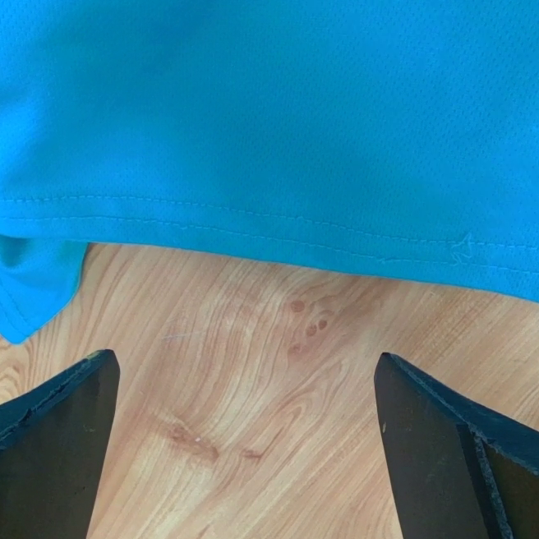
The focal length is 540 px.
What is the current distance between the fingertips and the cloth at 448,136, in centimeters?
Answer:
8.3
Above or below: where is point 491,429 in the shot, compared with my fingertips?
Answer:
below
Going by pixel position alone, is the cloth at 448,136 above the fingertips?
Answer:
yes
